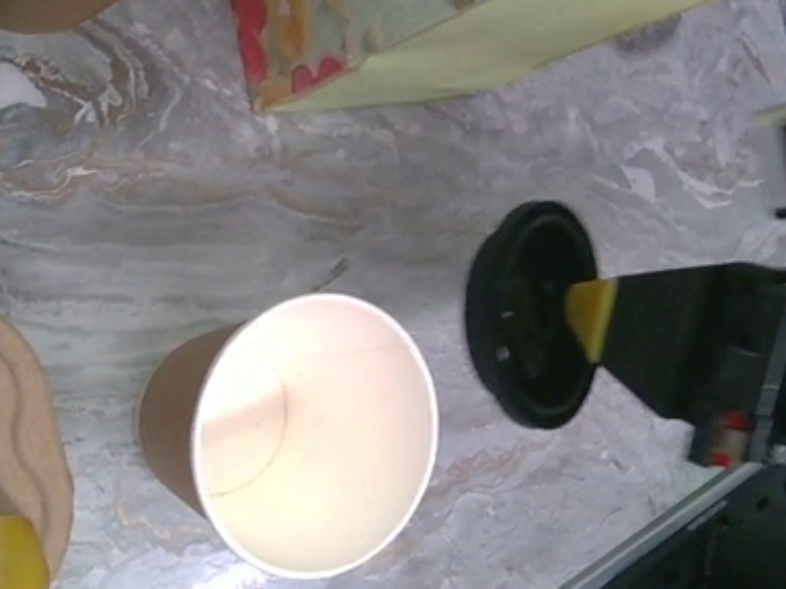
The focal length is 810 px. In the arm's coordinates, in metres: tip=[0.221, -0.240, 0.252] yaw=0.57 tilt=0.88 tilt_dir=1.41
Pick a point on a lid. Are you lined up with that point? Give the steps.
Lid: at (528, 319)
Spot straight below the gripper: (48, 454)
Error right in the image ≈ 0.164 m
Error up in the image ≈ 0.046 m
Image right, in the arm's axes = (cos(yaw), sin(yaw)) = (cos(0.57), sin(0.57)) = (0.842, 0.540)
Image up, in the arm's axes = (-sin(yaw), cos(yaw)) = (-0.540, 0.842)
Move = error right × image right + error up × image up = 0.164 × (0.842, 0.540) + 0.046 × (-0.540, 0.842) = (0.113, 0.127) m
Goal = tip + move = (0.221, -0.240) + (0.113, 0.127) = (0.334, -0.113) m
Distance to move = √(0.113² + 0.127²) = 0.170 m
Lined up (within 0.02 m)? 0.170 ≥ 0.02, so no
